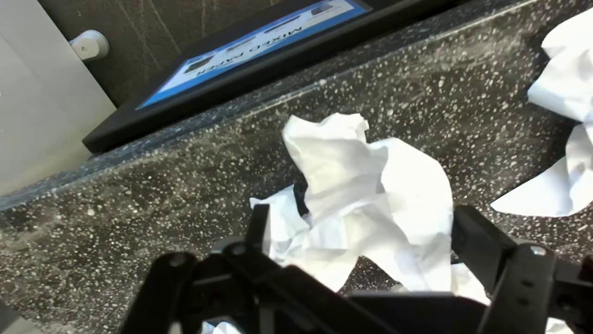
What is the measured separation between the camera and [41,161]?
0.729 meters

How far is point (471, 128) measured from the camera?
0.205m

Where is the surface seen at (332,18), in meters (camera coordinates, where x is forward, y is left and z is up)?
(0.390, -0.040, 0.173)

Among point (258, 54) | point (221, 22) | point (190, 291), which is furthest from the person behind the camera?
point (221, 22)

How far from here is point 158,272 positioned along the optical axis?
10.1cm

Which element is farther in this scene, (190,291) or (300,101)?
(300,101)

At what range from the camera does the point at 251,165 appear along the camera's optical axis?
0.215 metres

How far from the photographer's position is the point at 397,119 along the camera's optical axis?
0.658ft

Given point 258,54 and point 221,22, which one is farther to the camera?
point 221,22

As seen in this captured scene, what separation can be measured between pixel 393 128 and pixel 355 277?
129 mm

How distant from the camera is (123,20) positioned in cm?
95.8

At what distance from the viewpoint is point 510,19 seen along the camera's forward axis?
17.3 cm

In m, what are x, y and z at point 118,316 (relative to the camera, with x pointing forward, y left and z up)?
(0.289, 0.152, -0.125)

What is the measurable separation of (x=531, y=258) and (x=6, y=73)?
958mm

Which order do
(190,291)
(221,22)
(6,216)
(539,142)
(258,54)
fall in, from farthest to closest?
(221,22)
(258,54)
(6,216)
(539,142)
(190,291)

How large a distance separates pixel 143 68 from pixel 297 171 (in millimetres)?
986

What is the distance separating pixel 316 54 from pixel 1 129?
683mm

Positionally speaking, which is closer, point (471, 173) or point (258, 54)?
point (471, 173)

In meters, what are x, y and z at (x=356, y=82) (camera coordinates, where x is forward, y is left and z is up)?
(0.188, -0.032, 0.048)

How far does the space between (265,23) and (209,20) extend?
444 millimetres

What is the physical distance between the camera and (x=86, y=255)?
252 mm

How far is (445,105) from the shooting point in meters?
0.197

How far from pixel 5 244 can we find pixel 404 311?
0.935ft
